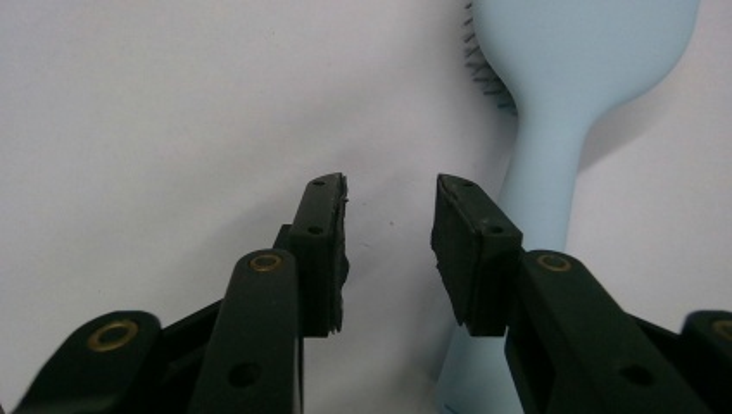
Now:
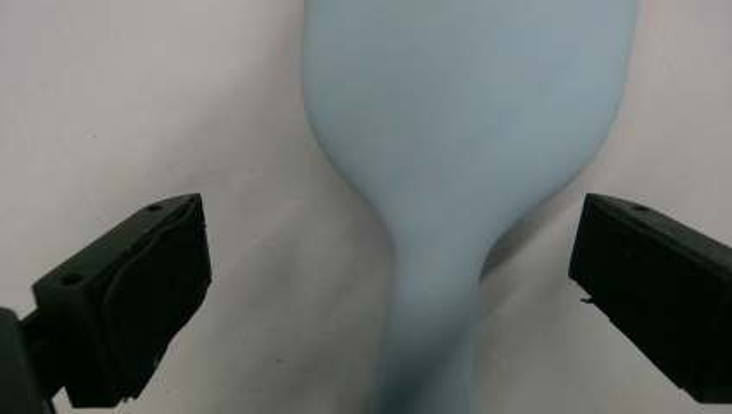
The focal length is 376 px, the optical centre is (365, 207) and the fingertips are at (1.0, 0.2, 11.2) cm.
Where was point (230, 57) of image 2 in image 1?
out of view
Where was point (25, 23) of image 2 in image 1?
out of view
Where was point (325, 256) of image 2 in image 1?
[441, 147]
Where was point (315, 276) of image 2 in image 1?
[430, 164]
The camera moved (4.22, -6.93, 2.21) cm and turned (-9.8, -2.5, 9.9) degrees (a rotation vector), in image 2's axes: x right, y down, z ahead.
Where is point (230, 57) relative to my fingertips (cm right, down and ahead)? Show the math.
Same point in image 1: out of view, so can't triangulate
Depth by eye ~ 12.0 cm
Right of the camera = (x - centre x) * depth / focal length = (230 - 365) * 12.0 / 376 = -4.3 cm
Down from the camera = (y - centre y) * depth / focal length = (57 - 207) * 12.0 / 376 = -4.8 cm
From the fingertips = (right, down, depth) - fingertips = (-4.3, -4.8, 12.0) - (1.0, 0.2, 11.2) = (-5.3, -5.0, 0.8) cm
Is that point where the fingertips would close? no
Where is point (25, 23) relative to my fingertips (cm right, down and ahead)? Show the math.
Same point in image 1: out of view, so can't triangulate
Depth by eye ~ 12.5 cm
Right of the camera = (x - centre x) * depth / focal length = (25 - 365) * 12.5 / 376 = -11.3 cm
Down from the camera = (y - centre y) * depth / focal length = (23 - 207) * 12.5 / 376 = -6.1 cm
From the fingertips = (right, down, depth) - fingertips = (-11.3, -6.1, 12.5) - (1.0, 0.2, 11.2) = (-12.3, -6.3, 1.3) cm
Is that point where the fingertips would close? no
